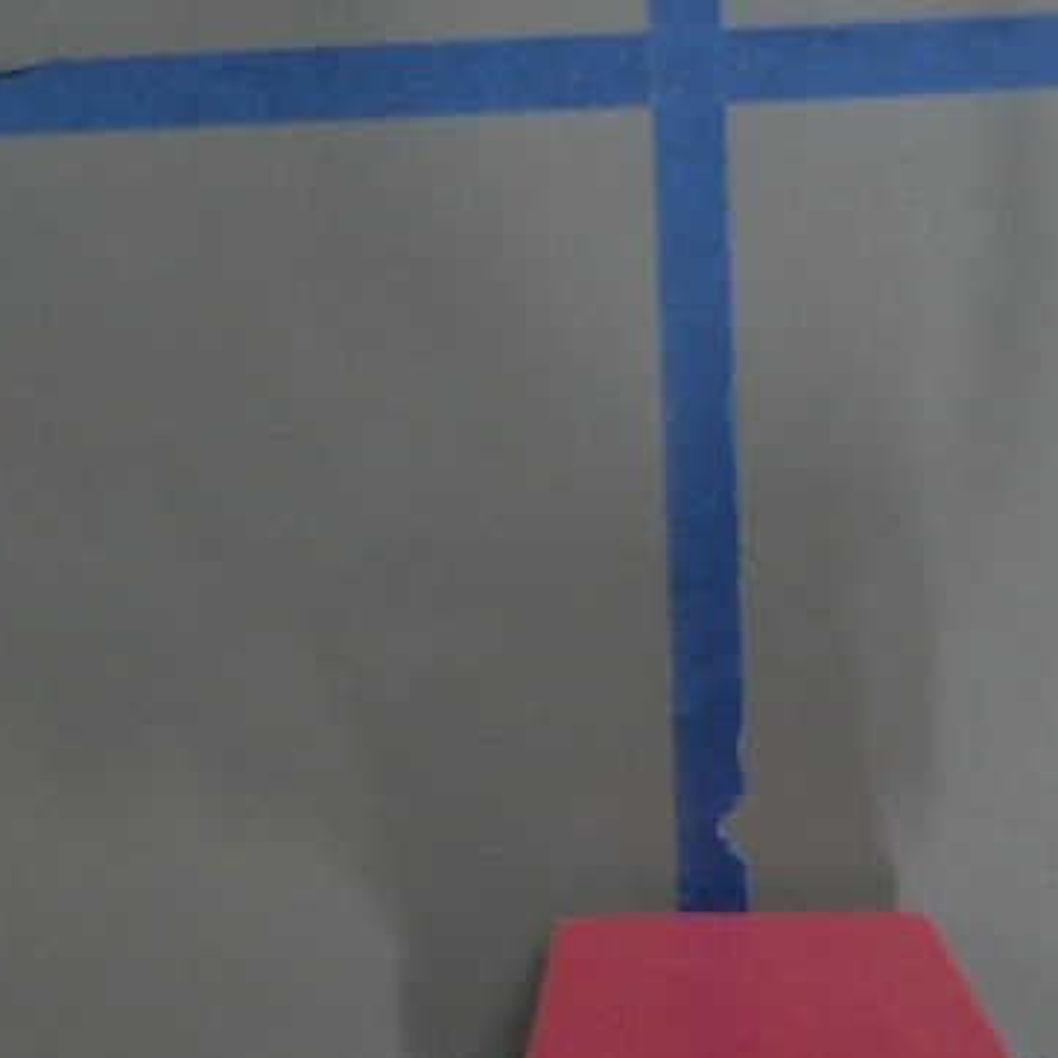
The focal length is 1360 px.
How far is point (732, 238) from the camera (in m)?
0.18
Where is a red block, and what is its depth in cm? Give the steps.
Location: (661, 1003)
Edge pixels: (539, 1005), (977, 1005)
Apparent span = 977 - 539 = 438 px
Real span ≈ 5.0 cm
Distance = focal length × real span / apparent span = 1360 × 5.0 / 438 = 15.5 cm
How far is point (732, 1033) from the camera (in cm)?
14.8
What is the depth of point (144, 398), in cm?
18.9
